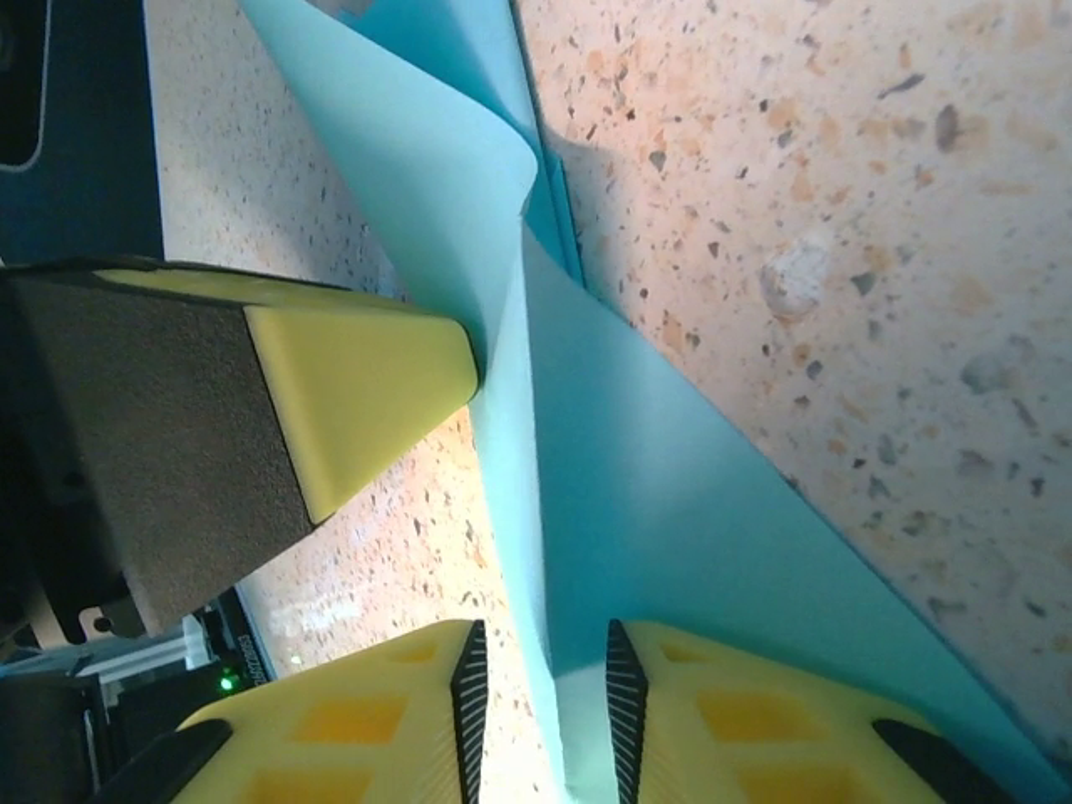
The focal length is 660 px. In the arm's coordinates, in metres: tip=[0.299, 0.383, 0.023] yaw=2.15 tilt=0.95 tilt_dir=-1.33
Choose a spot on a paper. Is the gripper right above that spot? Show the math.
Paper: at (670, 486)
Spot straight below the gripper: (616, 623)
Gap right in the picture ≈ 0.009 m
Gap up in the picture ≈ 0.024 m
Picture right, in the arm's axes = (cos(yaw), sin(yaw)) = (cos(2.15), sin(2.15)) = (-0.547, 0.837)
Picture up, in the arm's axes = (-sin(yaw), cos(yaw)) = (-0.837, -0.547)
Move = gap right · picture right + gap up · picture up = 0.009 · (-0.547, 0.837) + 0.024 · (-0.837, -0.547) = (-0.025, -0.006) m
Target = tip + move = (0.299, 0.383) + (-0.025, -0.006) = (0.274, 0.377) m
Distance to move = √((-0.025)² + (-0.006)²) = 0.026 m
Lined up (within 0.02 m)? 0.026 ≥ 0.02, so no
